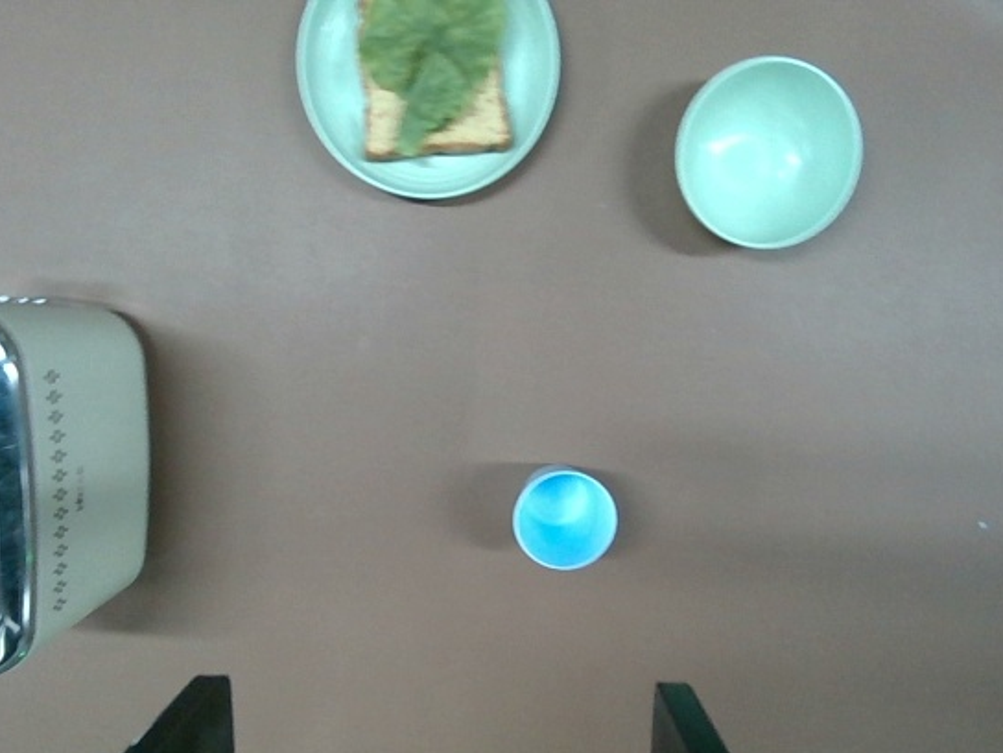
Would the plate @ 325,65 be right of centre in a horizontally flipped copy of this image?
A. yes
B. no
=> A
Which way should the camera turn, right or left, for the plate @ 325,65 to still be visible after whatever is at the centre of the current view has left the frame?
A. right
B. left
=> B
